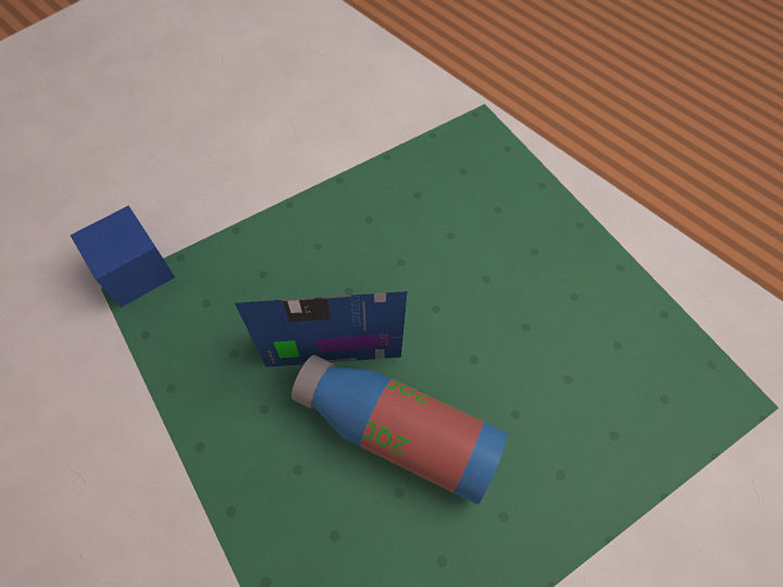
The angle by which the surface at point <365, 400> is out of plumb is 85 deg.
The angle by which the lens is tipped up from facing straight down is 28 deg.
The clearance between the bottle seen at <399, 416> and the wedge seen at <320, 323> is 4mm.
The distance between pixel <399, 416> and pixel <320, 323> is 69mm.
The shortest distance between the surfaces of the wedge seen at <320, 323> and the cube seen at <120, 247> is 79mm.
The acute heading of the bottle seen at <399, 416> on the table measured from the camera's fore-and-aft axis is 66 deg.
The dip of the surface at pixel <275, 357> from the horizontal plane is 90 deg.
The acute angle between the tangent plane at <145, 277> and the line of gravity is 0 deg.
